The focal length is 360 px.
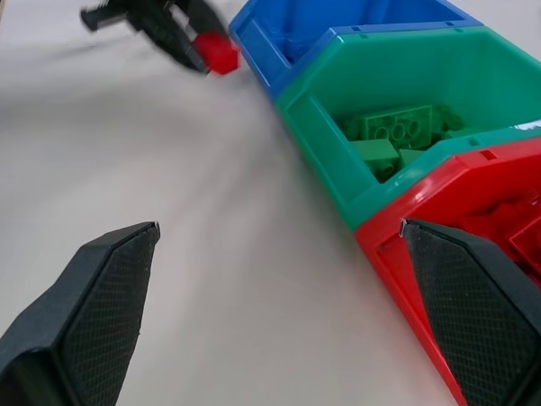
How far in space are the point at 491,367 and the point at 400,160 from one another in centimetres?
19.2

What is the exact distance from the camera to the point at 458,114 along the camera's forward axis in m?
0.313

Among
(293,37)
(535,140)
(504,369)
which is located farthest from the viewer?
(293,37)

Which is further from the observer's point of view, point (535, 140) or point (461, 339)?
point (535, 140)

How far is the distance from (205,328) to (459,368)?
13.9 cm

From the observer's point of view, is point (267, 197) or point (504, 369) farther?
point (267, 197)

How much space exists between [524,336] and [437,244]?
29 mm

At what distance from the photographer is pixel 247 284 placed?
20.7cm

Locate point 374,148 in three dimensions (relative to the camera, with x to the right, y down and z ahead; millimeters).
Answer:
(70, -36, 241)

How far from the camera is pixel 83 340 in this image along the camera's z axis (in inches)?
2.35

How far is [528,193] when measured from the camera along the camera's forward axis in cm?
21.9

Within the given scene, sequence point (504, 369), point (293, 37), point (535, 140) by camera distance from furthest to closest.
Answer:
point (293, 37)
point (535, 140)
point (504, 369)

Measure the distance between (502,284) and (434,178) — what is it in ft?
0.424

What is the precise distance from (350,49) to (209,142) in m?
0.124

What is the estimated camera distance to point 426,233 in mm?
92

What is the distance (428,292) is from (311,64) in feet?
0.659

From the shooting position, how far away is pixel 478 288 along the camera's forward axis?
0.070m

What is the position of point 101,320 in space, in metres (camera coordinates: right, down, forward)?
(-0.032, 0.022, 0.066)

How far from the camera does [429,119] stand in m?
0.291

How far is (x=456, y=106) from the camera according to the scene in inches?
12.40

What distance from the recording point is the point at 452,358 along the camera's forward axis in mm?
78

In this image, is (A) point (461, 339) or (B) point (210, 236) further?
(B) point (210, 236)

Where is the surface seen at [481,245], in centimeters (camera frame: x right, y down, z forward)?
(4.5, 0.9, 7.6)
